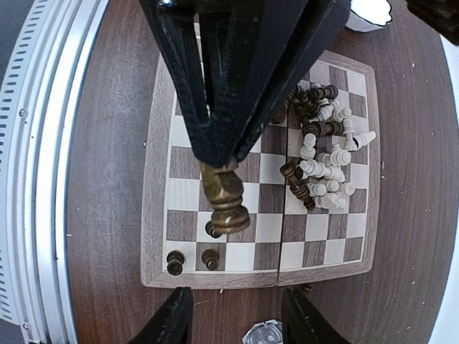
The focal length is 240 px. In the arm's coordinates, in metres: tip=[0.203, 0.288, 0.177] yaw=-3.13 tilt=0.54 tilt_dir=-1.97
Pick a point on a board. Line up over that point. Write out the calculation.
Board: pixel (277, 251)
Spot straight below the gripper: (202, 238)
Gap right in the image ≈ 0.078 m
Gap up in the image ≈ -0.020 m
Image right, in the arm's axes = (cos(yaw), sin(yaw)) = (cos(-3.13), sin(-3.13)) = (-1.000, -0.012)
Image up, in the arm's axes = (-sin(yaw), cos(yaw)) = (0.012, -1.000)
Move = gap right × image right + gap up × image up = 0.078 × (-1.000, -0.012) + (-0.020) × (0.012, -1.000) = (-0.078, 0.019) m
Goal = tip + move = (0.203, 0.288) + (-0.078, 0.019) = (0.125, 0.307) m
Distance to move = √((-0.078)² + 0.019²) = 0.080 m
Lined up already (within 0.02 m)? 0.080 ≥ 0.02, so no
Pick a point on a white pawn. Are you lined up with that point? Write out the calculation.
White pawn: pixel (306, 152)
Spot straight below the gripper: (202, 238)
Gap right in the image ≈ 0.100 m
Gap up in the image ≈ 0.082 m
Image right, in the arm's axes = (cos(yaw), sin(yaw)) = (cos(-3.13), sin(-3.13)) = (-1.000, -0.012)
Image up, in the arm's axes = (-sin(yaw), cos(yaw)) = (0.012, -1.000)
Move = gap right × image right + gap up × image up = 0.100 × (-1.000, -0.012) + 0.082 × (0.012, -1.000) = (-0.099, -0.083) m
Goal = tip + move = (0.203, 0.288) + (-0.099, -0.083) = (0.104, 0.205) m
Distance to move = √((-0.099)² + (-0.083)²) = 0.129 m
Lined up (within 0.02 m)? 0.129 ≥ 0.02, so no
